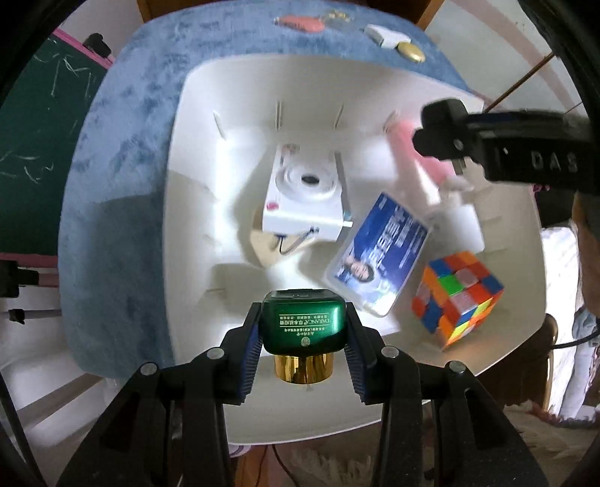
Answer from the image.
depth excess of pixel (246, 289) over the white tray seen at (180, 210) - 6.5cm.
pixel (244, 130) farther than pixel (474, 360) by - 7.1cm.
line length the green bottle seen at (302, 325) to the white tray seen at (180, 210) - 8.7cm.
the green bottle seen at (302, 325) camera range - 8.6cm.
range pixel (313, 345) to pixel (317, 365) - 1.2cm.
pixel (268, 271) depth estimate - 18.1cm.
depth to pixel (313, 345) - 8.5cm.
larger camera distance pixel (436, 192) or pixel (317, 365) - Pixel (436, 192).
